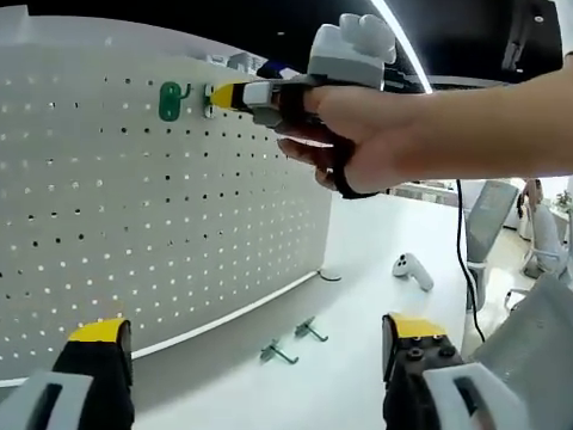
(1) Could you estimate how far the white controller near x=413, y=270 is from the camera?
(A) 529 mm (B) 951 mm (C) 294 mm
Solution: (A) 529 mm
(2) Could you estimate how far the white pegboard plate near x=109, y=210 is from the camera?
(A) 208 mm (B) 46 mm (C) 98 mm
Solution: (A) 208 mm
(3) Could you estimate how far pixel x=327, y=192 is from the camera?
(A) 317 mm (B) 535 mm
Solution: (B) 535 mm
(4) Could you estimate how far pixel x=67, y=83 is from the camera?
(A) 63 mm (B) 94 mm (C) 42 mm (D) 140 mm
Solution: (D) 140 mm
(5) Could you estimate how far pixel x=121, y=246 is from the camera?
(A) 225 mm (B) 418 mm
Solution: (A) 225 mm
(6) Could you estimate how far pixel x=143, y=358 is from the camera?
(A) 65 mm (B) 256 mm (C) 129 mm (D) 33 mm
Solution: (B) 256 mm
